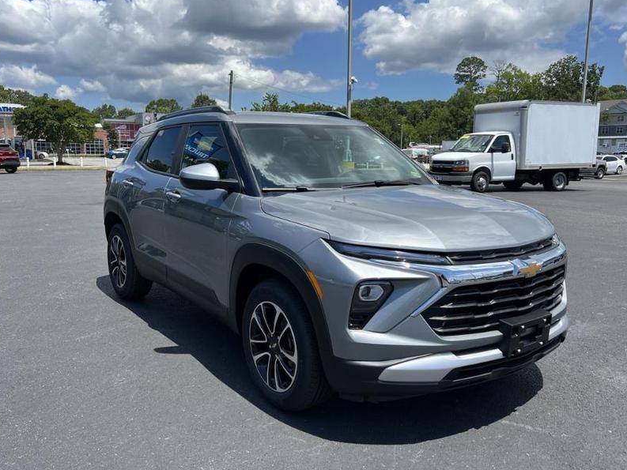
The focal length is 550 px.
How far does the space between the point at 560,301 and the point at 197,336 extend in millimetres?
2819

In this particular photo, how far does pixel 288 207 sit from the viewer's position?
3303 millimetres

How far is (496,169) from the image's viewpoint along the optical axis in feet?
67.2

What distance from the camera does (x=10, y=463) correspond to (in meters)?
2.79

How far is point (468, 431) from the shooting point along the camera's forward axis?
121 inches

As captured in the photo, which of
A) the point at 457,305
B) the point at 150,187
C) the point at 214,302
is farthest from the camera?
the point at 150,187

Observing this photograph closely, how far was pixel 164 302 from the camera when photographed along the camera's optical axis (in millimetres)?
5670

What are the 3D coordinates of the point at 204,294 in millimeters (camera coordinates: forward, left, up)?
(4037, 793, -431)

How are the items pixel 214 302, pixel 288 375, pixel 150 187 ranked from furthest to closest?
pixel 150 187 → pixel 214 302 → pixel 288 375

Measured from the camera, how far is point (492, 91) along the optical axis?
230ft

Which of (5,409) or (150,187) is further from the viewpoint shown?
(150,187)

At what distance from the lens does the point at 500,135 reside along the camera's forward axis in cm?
2067

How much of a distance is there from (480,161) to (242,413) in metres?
18.4

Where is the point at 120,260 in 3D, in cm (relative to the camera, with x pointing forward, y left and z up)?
(565, 196, -26)

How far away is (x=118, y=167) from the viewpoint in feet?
19.6

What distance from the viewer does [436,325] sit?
2707mm

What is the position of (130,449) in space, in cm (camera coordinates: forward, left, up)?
(292, 96, -112)

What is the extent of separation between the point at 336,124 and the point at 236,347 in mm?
1977

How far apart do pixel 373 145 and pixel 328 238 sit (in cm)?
194

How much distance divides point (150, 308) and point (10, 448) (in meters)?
2.54

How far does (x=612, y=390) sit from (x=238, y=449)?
2445 millimetres

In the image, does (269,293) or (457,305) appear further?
(269,293)
